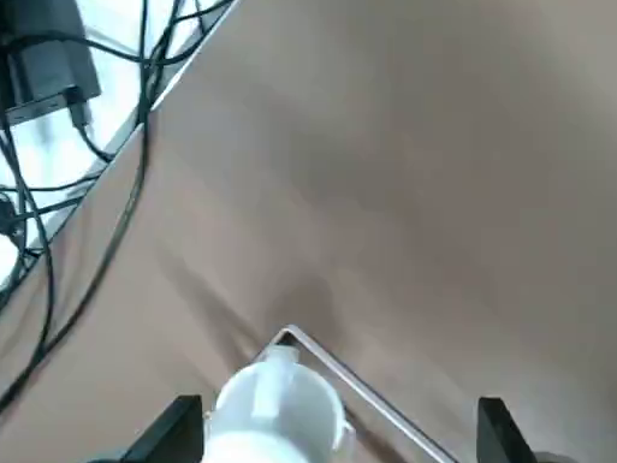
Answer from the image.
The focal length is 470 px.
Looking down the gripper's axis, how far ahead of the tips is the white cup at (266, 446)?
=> 0.049 meters
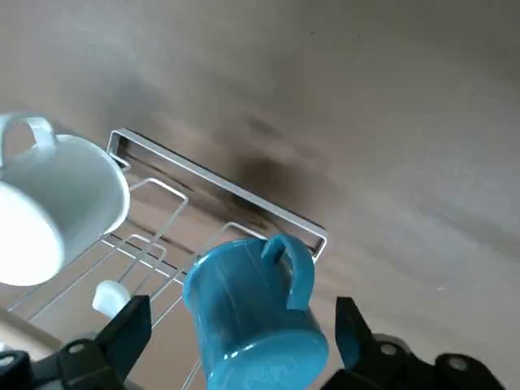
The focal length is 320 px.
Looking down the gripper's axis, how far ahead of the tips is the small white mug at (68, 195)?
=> 0.022 meters
